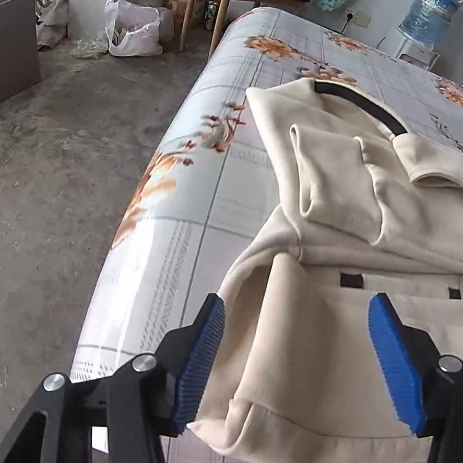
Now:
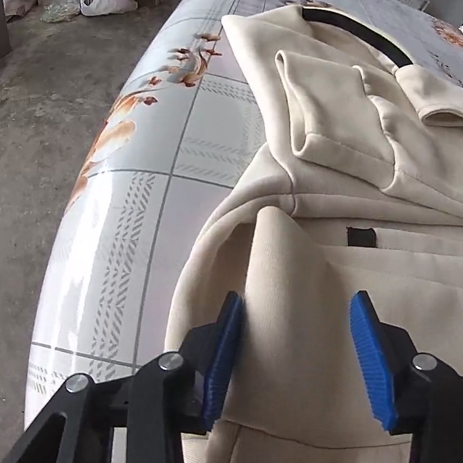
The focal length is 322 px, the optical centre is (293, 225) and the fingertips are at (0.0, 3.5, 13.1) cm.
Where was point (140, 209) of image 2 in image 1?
[181, 250]
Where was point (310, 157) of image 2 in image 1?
[314, 217]
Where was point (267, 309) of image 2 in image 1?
[275, 331]
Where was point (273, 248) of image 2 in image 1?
[283, 285]
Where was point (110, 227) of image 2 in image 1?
[156, 264]
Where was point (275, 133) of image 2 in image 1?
[287, 198]
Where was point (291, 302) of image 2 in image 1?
[294, 327]
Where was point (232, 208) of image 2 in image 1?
[252, 254]
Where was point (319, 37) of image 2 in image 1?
[328, 108]
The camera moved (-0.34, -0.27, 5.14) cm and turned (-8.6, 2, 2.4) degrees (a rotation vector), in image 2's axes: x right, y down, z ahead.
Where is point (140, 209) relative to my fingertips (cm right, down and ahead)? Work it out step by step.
In image 1: (181, 250)
Lens distortion: too large to triangulate
Depth by eye ~ 14.7 cm
Right of the camera ~ -7.6 cm
Down from the camera ~ -0.8 cm
From the fingertips = (right, down, depth) - fingertips = (-7.6, -0.8, 14.7) - (0.0, 3.5, 13.1) = (-7.6, -4.3, 1.6) cm
Between the fingers? no
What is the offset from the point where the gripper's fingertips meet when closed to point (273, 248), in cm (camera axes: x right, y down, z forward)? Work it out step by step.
In image 1: (283, 285)
Lens distortion: too large to triangulate
Depth by eye ~ 13.3 cm
Right of the camera = (x - centre x) * depth / focal length = (273 - 293) * 13.3 / 322 = -0.8 cm
Down from the camera = (y - centre y) * depth / focal length = (248 - 225) * 13.3 / 322 = 1.0 cm
From the fingertips = (right, down, depth) - fingertips = (-0.8, 1.0, 13.3) - (0.0, 3.5, 13.1) = (-0.8, -2.5, 0.2) cm
Between the fingers? no
